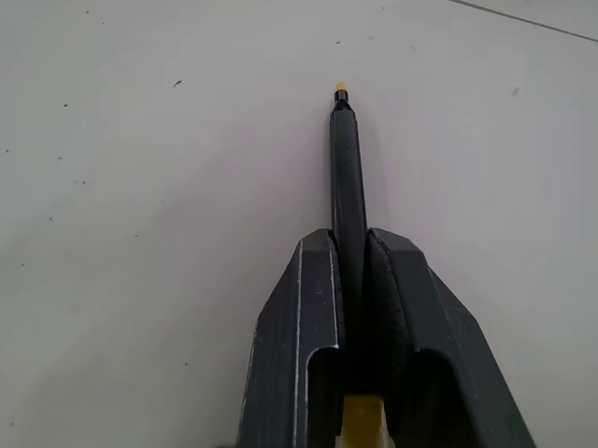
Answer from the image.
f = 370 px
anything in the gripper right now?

Yes, a black pen-like marker is between its fingers.

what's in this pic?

A dark gripper around a black, pen-like marker with a yellow-orange tip, over a pale, speckled surface.

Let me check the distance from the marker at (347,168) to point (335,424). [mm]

65 millimetres.

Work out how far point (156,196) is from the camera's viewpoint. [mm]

111 millimetres.

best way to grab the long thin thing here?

Pinch it gently across its sides

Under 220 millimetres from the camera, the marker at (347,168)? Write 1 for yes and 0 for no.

1

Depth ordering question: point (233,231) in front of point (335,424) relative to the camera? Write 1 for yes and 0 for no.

0

